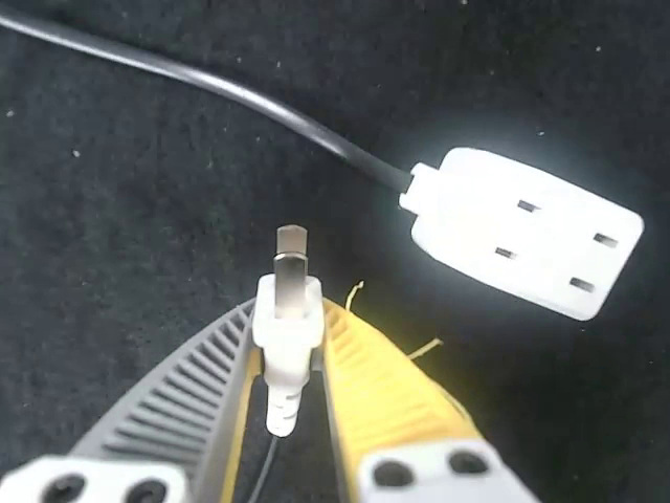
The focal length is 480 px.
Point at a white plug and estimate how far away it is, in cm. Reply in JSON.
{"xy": [519, 230], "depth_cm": 11.9}
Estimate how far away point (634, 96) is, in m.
0.134
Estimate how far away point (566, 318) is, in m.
0.144
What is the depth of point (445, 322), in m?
0.143
